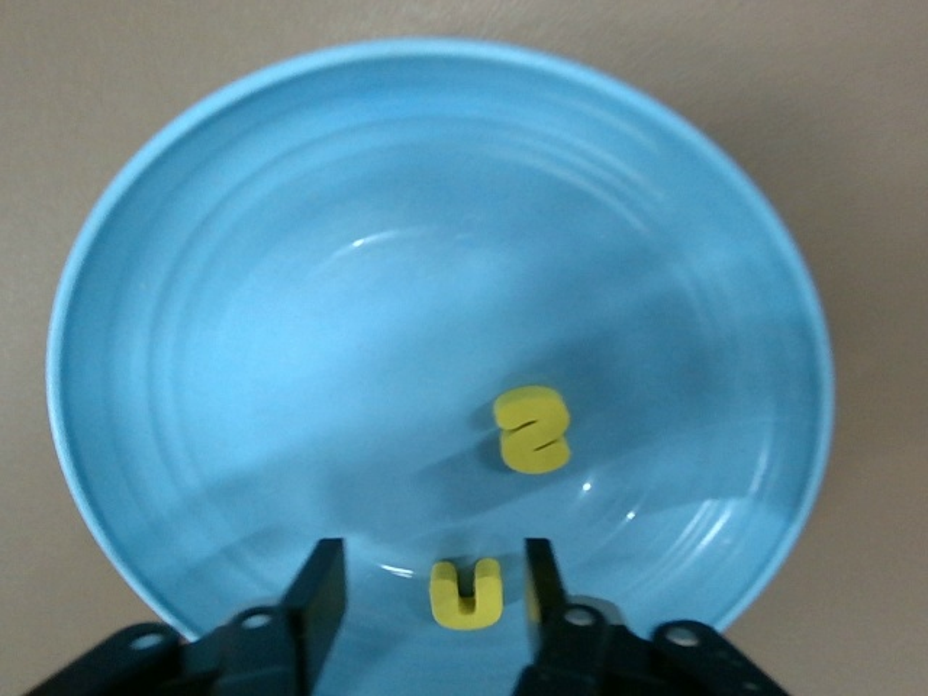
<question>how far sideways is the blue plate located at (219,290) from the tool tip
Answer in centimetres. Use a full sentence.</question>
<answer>In the left-right direction, the blue plate located at (219,290) is displaced from the claw by 5.5 centimetres left.</answer>
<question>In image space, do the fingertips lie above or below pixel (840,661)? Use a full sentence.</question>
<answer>The fingertips appear above pixel (840,661) in the image.</answer>
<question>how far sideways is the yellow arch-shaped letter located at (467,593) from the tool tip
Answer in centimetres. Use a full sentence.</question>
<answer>In the left-right direction, the yellow arch-shaped letter located at (467,593) is displaced from the claw by 1.0 centimetres right.</answer>
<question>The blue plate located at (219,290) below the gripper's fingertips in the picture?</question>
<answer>No.</answer>
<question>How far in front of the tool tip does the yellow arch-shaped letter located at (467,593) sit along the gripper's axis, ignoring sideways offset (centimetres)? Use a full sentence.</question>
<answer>Counting only the direction the gripper points, the yellow arch-shaped letter located at (467,593) is ahead of the jaw tips by 1.7 centimetres.</answer>
